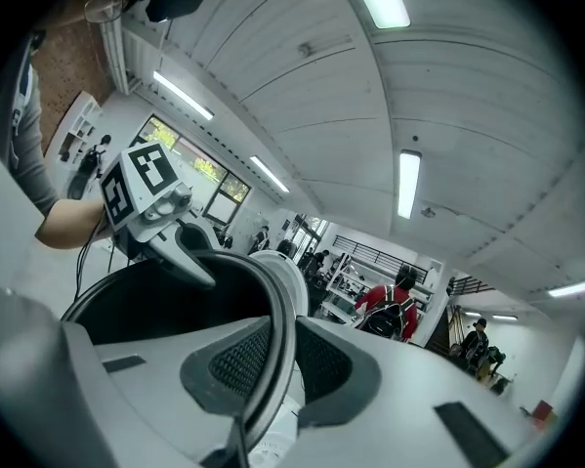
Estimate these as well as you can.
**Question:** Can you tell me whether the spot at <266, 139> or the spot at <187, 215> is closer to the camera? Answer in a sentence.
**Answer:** The spot at <187, 215> sits closer.

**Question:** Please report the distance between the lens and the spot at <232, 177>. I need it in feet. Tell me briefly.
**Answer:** Roughly 13.2ft from the viewpoint.

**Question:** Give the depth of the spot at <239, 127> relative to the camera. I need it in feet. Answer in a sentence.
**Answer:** It's 7.2ft away.

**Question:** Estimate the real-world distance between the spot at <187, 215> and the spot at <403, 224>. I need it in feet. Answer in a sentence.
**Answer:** That's roughly 11.3ft.

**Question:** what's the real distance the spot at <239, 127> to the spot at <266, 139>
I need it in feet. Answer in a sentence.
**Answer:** I'd say 1.7ft.

